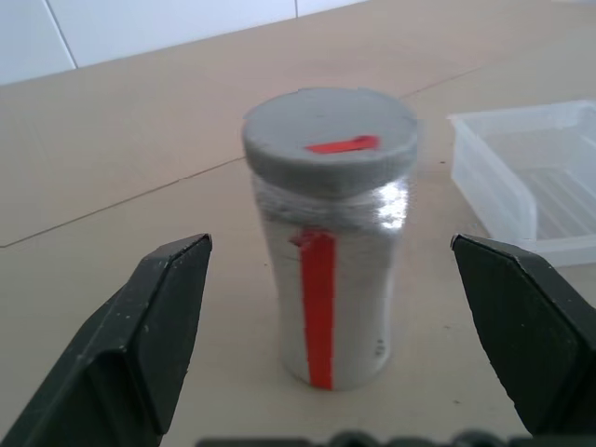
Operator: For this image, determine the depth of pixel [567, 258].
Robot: Pixel [567, 258] sits about 18.3 centimetres away.
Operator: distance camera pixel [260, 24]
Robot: About 63.2 centimetres from the camera.
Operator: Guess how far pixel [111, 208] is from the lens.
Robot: Its depth is about 25.9 centimetres.
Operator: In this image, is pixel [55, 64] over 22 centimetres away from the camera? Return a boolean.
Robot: true
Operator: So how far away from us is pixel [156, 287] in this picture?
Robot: Depth: 6.9 centimetres.
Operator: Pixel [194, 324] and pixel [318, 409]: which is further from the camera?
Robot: Pixel [318, 409] is the farther one.
